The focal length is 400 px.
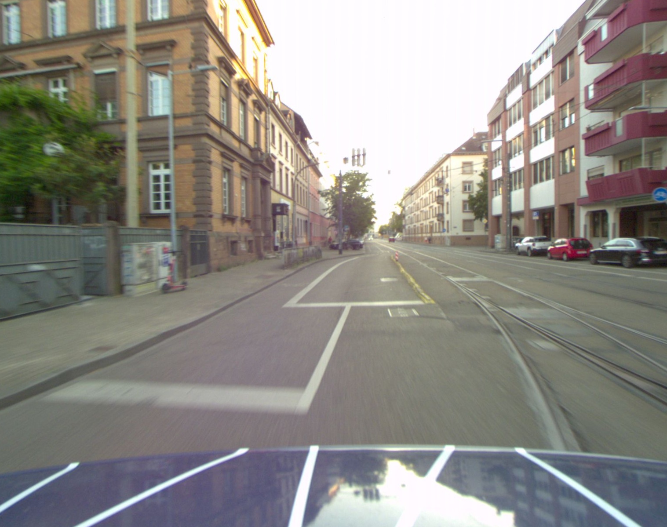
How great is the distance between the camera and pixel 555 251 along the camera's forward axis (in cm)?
2717

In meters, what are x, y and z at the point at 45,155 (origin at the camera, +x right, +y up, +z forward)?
(-10.10, 3.76, 13.33)

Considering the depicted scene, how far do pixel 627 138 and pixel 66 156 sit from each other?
81.3 feet

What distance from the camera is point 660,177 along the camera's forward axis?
19.8 metres

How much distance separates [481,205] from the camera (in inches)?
2347

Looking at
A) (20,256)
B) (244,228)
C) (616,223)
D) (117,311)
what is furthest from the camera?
(616,223)

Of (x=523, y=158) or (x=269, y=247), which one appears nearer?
(x=269, y=247)

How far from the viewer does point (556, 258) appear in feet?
85.2

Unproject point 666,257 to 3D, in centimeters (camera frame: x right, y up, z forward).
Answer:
(1467, 29, 1853)

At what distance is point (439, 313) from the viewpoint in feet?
29.9

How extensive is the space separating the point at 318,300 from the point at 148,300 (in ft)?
15.2

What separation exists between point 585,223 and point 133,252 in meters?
28.5

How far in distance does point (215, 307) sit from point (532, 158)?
3486 centimetres

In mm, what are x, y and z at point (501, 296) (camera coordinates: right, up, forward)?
(4565, -867, 11313)

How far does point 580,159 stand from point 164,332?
30.0 m

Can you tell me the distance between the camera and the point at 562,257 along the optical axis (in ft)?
89.1

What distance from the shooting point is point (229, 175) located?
2008 centimetres

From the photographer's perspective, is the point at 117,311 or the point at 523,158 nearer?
the point at 117,311

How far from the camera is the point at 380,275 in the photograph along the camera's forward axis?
17695 millimetres

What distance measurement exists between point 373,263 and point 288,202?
1264cm

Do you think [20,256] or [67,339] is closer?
[67,339]

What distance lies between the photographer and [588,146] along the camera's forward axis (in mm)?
23942

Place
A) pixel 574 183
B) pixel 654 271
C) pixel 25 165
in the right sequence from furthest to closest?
pixel 574 183 → pixel 654 271 → pixel 25 165
